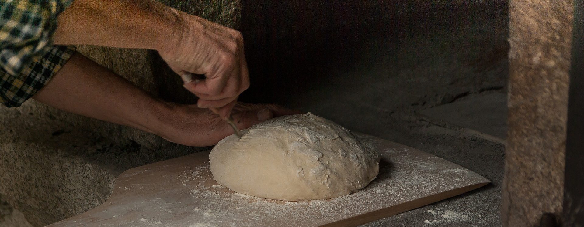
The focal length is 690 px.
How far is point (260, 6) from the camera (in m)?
1.252
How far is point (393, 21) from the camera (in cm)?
136.0
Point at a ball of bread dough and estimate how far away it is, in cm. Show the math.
Position in the image: (294, 159)
Opposite edges: (210, 159), (378, 159)
Size in the image = 378 − 210 = 168 px
True size ≈ 23.0 cm
Depth = focal length × true size ÷ size in the image = 690 × 23.0 ÷ 168 = 94.5 cm
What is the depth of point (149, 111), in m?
1.086
